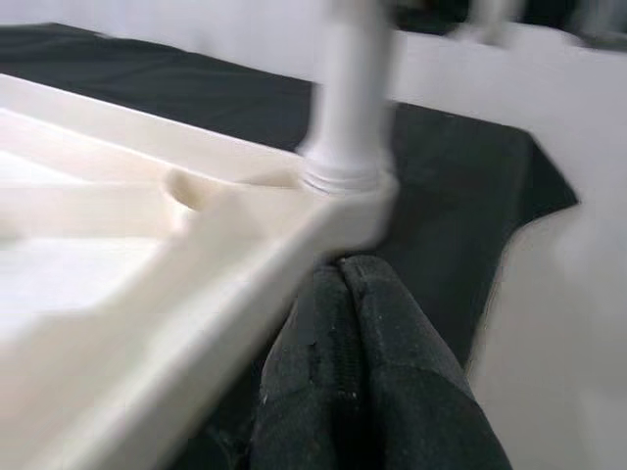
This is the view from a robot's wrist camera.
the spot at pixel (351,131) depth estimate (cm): 24.1
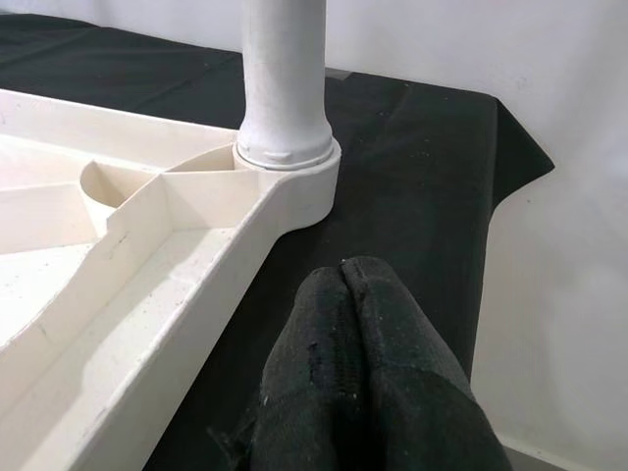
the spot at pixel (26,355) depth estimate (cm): 16.7
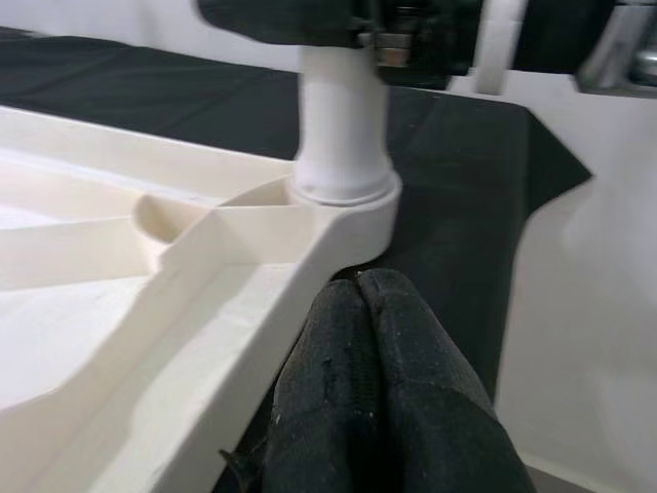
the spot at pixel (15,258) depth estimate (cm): 21.4
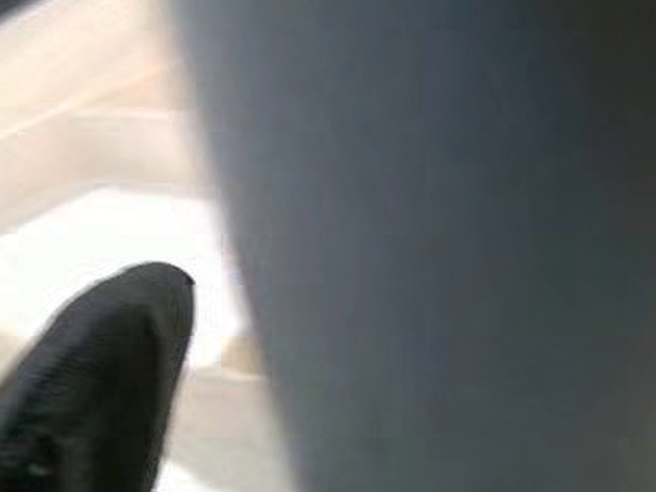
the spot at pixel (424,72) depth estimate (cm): 4.9
